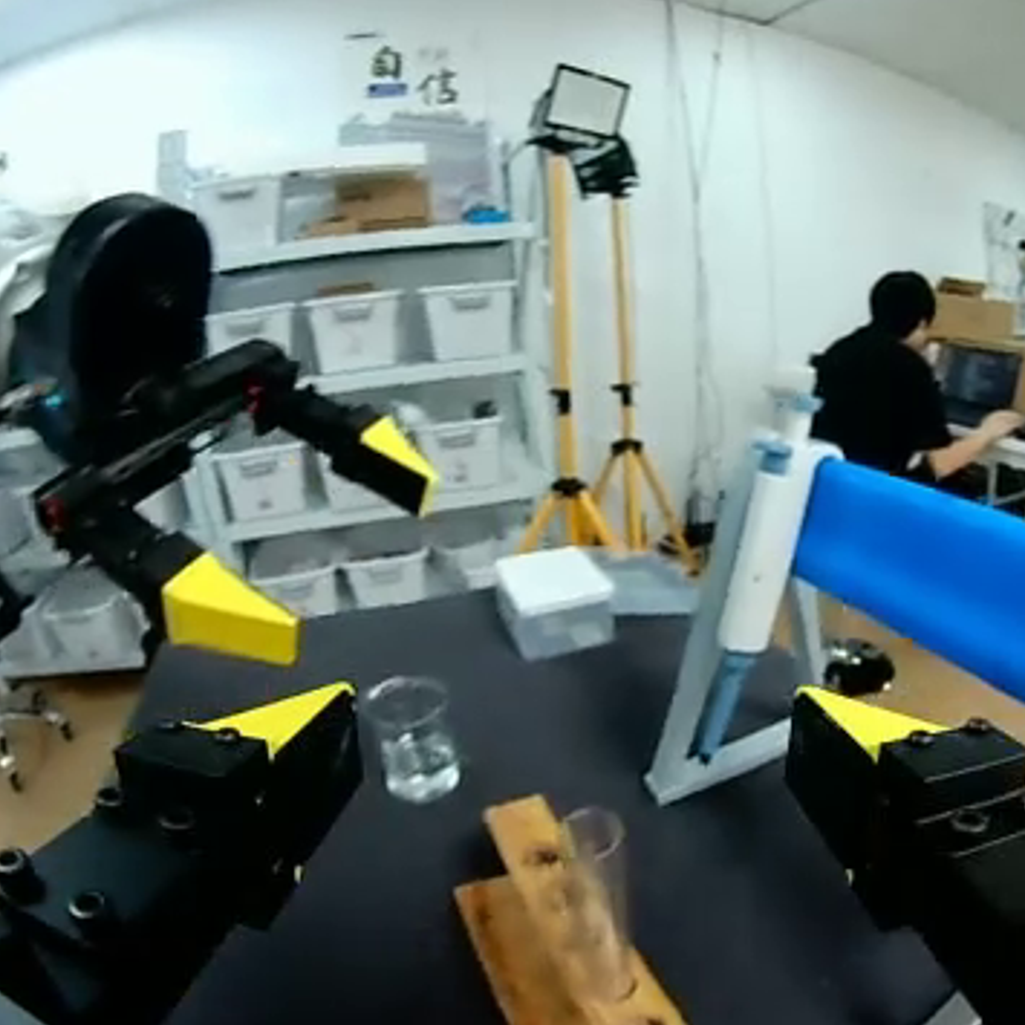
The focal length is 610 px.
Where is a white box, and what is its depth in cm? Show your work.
Pixel: (555, 593)
Endpoints: (503, 612), (613, 590)
Size in pixels = sqrt((613 - 503)^2 + (612 - 590)^2) = 112 px
Actual size: about 11.6 cm
Distance = focal length * actual size / size in pixels = 610 * 11.6 / 112 = 63.2 cm
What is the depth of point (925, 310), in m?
1.453
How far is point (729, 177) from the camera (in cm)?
253.9
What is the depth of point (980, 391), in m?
1.763
